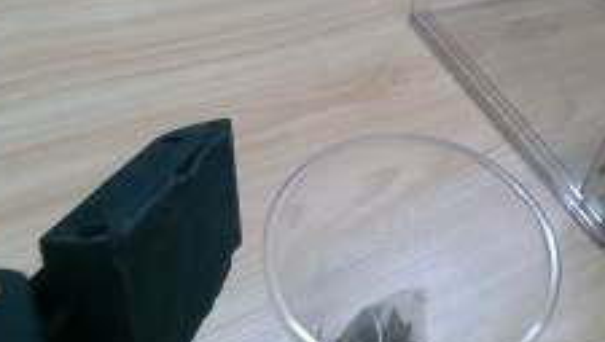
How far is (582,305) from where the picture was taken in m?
0.226

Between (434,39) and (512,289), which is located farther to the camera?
(434,39)

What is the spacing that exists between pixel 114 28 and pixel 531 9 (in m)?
0.227

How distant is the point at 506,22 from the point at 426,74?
6.8 centimetres

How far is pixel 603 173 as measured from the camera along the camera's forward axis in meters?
0.228

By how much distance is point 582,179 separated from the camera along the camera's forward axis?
24.1 cm

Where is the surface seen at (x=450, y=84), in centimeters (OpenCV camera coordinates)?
(8.3, -4.8, 31.6)

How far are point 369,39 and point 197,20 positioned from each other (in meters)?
0.100

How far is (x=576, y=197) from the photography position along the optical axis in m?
0.248

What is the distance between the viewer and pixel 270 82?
12.35 inches

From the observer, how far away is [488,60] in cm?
28.4

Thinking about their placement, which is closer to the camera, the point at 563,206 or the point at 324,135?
the point at 563,206

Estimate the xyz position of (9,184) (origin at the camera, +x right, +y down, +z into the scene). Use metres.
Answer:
(-0.120, 0.005, 0.268)

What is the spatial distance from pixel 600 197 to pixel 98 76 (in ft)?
0.820

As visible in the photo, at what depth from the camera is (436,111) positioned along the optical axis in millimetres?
301

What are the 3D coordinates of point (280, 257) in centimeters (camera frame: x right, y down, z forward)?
(-0.4, 2.0, 14.4)

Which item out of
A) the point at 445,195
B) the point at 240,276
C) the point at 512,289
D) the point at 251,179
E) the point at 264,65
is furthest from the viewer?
the point at 264,65

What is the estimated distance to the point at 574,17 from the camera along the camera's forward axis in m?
0.218

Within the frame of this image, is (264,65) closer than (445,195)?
No

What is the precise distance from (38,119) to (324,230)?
18.3 centimetres

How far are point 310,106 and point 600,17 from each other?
148mm

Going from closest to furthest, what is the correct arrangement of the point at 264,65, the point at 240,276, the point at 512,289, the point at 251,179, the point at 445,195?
the point at 512,289, the point at 445,195, the point at 240,276, the point at 251,179, the point at 264,65

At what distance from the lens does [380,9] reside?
14.21 inches
